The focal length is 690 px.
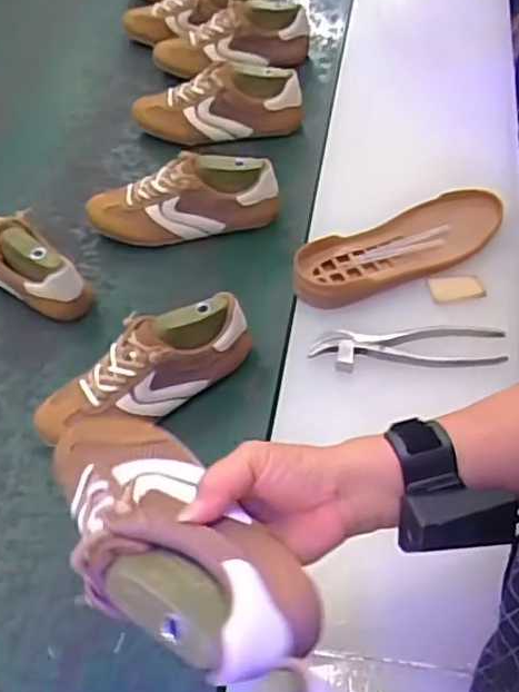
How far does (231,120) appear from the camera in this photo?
1007 mm

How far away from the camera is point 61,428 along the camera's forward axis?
2.287 feet

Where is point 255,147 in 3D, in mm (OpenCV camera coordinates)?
(-5, -283, 1030)

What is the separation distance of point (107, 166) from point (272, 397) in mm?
477

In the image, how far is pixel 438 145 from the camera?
3.254ft

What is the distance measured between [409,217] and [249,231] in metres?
0.211

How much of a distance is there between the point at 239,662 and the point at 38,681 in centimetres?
32.2

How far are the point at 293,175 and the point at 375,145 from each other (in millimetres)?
128

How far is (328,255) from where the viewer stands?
2.532ft

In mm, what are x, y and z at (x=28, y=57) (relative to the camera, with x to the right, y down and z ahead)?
(-413, -513, 1315)

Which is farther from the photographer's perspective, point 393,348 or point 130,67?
point 130,67

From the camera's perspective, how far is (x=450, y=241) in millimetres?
784

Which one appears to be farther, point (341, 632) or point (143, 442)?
point (341, 632)

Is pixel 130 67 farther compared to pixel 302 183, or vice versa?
pixel 130 67

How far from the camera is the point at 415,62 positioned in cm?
108.1

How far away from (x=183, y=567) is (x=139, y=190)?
2.007 ft

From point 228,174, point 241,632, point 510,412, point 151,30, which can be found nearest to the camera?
point 241,632

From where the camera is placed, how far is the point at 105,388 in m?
0.708

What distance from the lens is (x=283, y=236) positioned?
92.3cm

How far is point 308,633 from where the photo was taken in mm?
363

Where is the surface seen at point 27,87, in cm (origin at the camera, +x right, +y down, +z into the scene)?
(-38.3, -42.4, 120.9)

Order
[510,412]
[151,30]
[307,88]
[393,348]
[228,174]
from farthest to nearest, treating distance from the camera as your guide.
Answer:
[151,30] → [307,88] → [228,174] → [393,348] → [510,412]

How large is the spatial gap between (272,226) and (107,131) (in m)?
0.317
